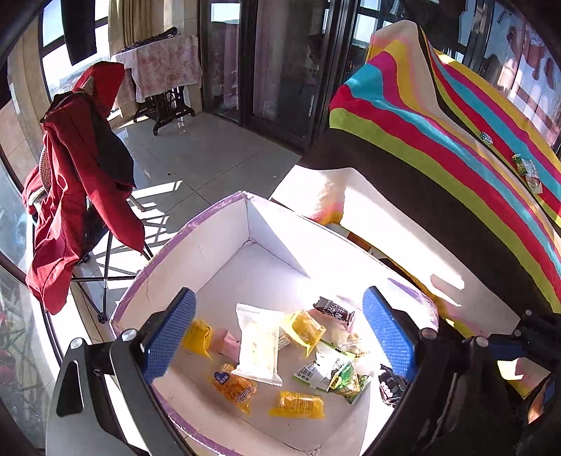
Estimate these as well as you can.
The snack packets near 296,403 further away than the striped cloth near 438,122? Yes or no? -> No.
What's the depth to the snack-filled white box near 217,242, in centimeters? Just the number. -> 30.5
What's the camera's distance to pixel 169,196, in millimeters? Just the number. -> 1042
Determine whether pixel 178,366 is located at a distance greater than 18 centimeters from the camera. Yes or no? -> Yes.
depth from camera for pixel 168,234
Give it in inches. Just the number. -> 35.8
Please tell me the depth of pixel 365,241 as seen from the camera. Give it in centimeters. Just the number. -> 28.7
